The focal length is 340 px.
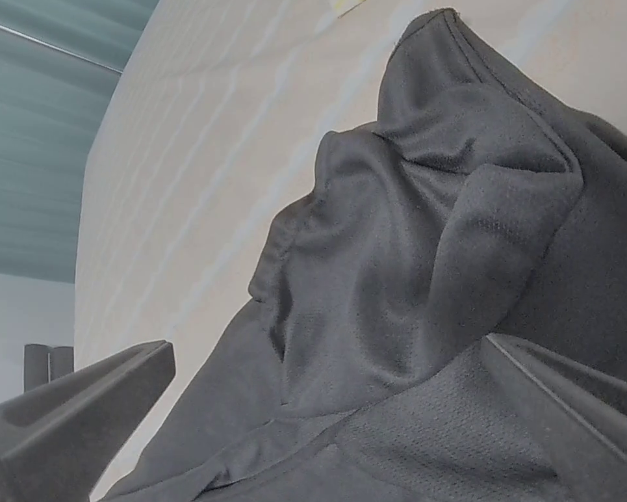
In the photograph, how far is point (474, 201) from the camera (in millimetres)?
109

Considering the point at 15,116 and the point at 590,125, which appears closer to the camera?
the point at 590,125

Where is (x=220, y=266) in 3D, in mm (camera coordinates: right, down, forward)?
(-78, 15, 283)

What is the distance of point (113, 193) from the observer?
2.143 ft

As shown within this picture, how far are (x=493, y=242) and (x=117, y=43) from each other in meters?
1.641

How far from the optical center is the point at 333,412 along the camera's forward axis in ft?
0.520

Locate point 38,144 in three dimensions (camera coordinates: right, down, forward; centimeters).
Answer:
(-137.5, -45.8, 133.1)

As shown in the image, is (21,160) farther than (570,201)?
Yes

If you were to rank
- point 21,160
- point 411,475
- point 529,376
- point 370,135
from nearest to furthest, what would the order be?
point 529,376 → point 411,475 → point 370,135 → point 21,160

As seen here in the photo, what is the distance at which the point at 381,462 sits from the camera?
13.9 centimetres

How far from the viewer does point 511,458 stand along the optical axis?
0.104 metres

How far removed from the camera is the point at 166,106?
0.471 meters

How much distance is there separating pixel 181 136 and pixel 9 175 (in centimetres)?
173.7

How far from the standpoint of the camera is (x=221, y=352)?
24.3cm

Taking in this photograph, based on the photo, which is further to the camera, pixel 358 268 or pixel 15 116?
pixel 15 116

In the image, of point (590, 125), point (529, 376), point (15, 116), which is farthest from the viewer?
point (15, 116)

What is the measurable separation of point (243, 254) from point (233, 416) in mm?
118

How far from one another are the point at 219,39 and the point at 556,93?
40.0cm

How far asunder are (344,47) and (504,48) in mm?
114

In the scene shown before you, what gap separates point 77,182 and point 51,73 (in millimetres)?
643

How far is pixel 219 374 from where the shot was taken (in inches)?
9.58

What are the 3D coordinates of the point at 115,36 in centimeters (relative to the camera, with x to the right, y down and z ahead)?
(-87.1, -87.5, 112.4)

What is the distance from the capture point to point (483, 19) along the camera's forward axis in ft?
0.438
